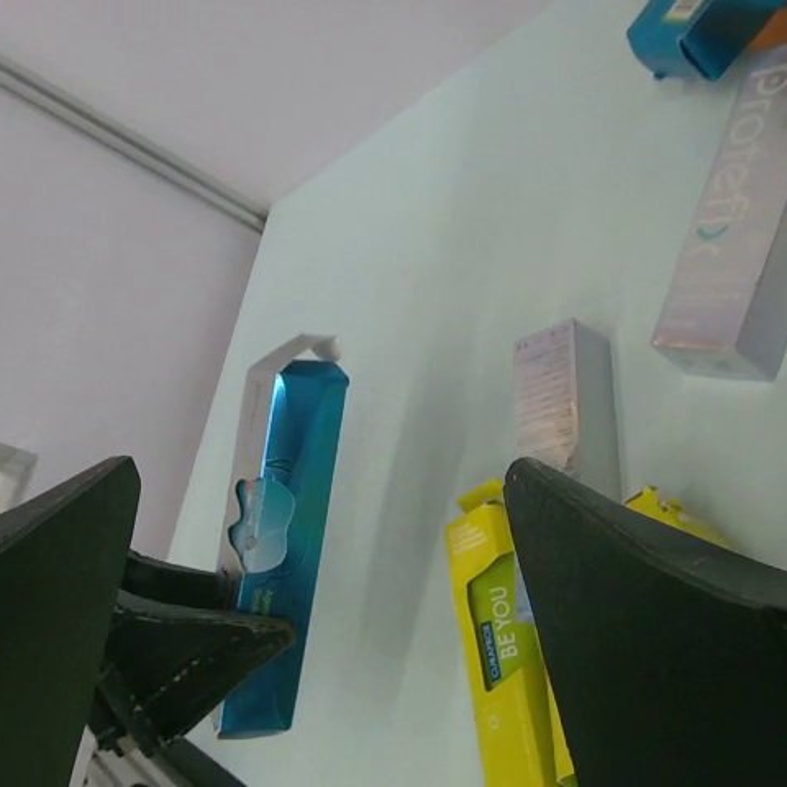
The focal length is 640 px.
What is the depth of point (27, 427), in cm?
78.5
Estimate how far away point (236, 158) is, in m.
0.90
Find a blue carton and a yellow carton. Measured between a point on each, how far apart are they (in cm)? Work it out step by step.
Blue carton: pixel (291, 418), depth ≈ 31.5 cm
Yellow carton: pixel (502, 651), depth ≈ 33.7 cm
Difference across the image ≈ 16.6 cm
Depth difference = 33.7 - 31.5 = 2.2 cm
Total distance = sqrt(difference across the image^2 + depth difference^2) = sqrt(16.6^2 + 2.2^2) = 16.7 cm
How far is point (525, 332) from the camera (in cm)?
44.3
